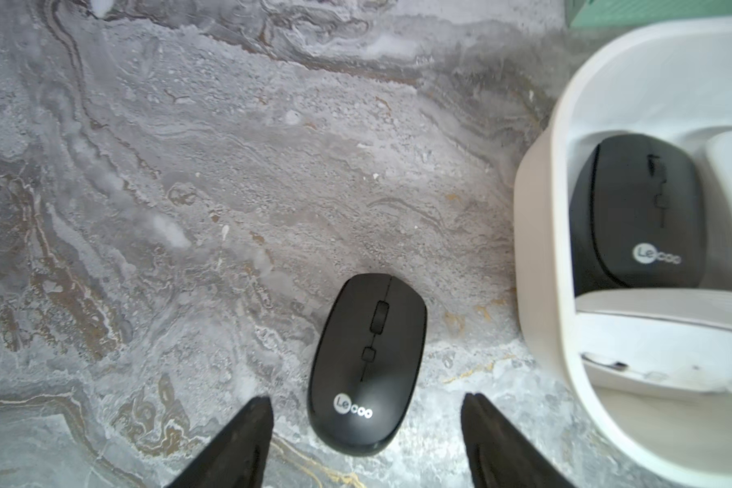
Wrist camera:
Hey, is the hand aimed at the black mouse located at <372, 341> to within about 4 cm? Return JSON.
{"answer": true}
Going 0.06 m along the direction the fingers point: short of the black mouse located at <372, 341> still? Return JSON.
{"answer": false}
